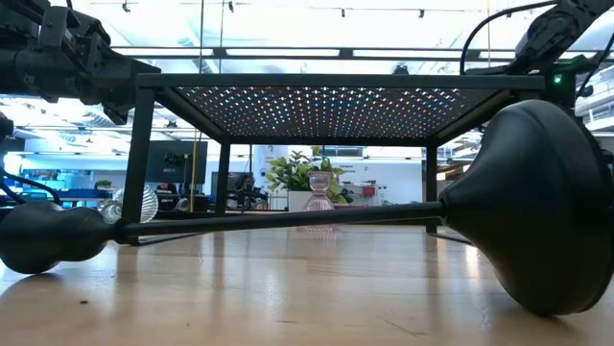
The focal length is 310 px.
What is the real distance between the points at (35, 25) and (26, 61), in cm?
6.5
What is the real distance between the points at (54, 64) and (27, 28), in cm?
12.1
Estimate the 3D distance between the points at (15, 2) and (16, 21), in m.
0.024
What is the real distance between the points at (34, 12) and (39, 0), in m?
0.022
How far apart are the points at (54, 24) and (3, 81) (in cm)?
11.9
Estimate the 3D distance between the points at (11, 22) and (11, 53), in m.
0.040
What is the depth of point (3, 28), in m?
0.368
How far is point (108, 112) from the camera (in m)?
0.451
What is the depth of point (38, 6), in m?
0.402
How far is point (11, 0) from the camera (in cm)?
37.4
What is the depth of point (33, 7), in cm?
39.3
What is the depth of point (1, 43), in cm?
39.1
